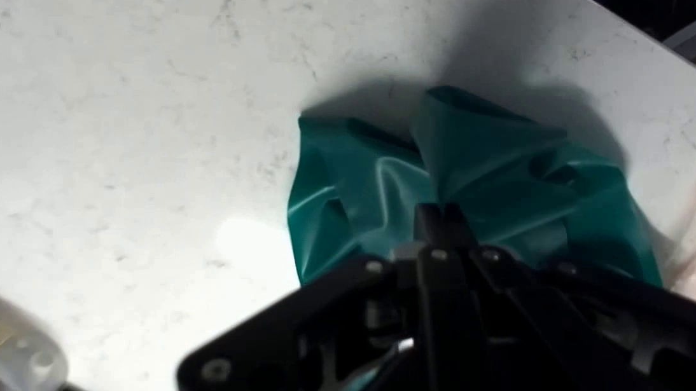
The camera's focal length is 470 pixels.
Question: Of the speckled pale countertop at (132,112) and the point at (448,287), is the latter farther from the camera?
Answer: No.

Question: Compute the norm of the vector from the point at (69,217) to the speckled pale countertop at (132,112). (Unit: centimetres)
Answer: ~10.3 cm.

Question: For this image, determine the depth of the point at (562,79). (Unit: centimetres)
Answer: ~25.5 cm.

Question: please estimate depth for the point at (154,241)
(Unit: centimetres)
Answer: ~34.1 cm.

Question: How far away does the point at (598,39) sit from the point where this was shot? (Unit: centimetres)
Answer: ~24.5 cm.

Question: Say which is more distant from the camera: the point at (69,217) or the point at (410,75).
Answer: The point at (69,217).

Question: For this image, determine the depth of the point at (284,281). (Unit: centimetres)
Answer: ~33.7 cm.

